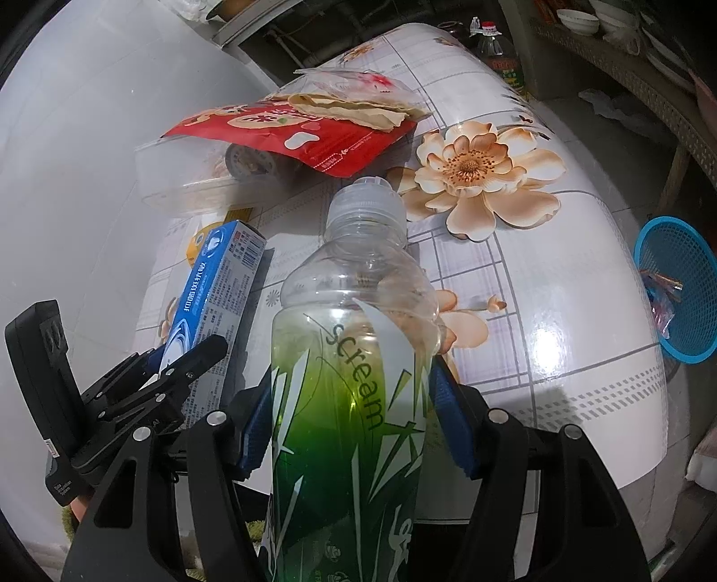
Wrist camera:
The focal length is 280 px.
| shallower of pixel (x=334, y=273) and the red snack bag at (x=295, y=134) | pixel (x=334, y=273) |
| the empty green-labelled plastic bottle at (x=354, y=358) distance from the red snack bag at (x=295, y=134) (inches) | 5 |
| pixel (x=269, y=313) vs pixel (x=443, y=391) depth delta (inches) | 4 |
